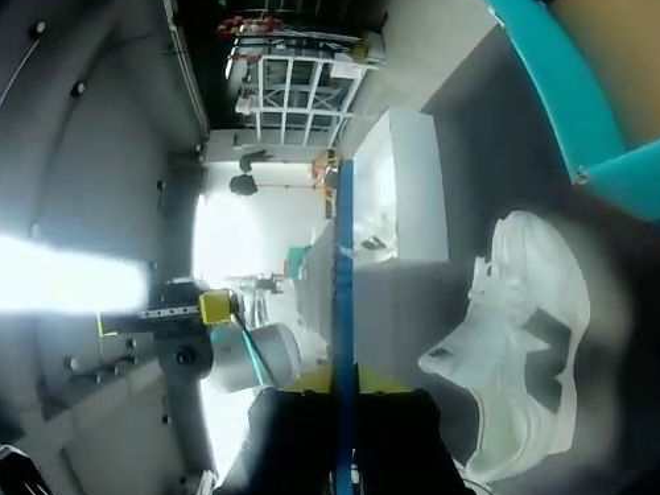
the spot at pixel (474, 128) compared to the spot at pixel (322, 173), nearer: The spot at pixel (474, 128)
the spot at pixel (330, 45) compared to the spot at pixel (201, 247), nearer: The spot at pixel (330, 45)
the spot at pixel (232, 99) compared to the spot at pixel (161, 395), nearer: The spot at pixel (161, 395)
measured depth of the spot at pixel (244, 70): 13.6 ft
